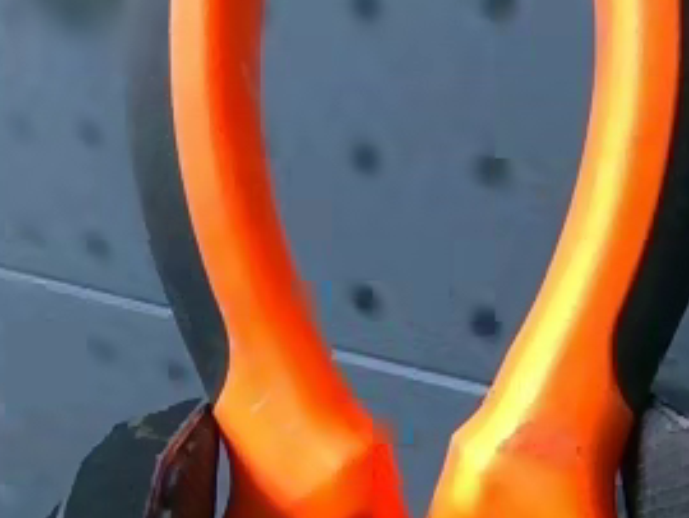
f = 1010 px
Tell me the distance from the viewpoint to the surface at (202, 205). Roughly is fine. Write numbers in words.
eighty-eight millimetres

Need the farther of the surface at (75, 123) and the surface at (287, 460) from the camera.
the surface at (75, 123)

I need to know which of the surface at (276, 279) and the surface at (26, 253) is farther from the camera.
the surface at (26, 253)

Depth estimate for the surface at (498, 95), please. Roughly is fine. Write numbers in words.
one hundred seventy-five millimetres

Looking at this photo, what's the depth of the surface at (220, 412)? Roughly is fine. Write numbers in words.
eighty-nine millimetres

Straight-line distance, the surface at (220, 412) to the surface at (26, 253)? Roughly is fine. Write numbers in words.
one hundred ninety-four millimetres

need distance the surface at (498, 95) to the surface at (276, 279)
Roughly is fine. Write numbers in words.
ninety-five millimetres

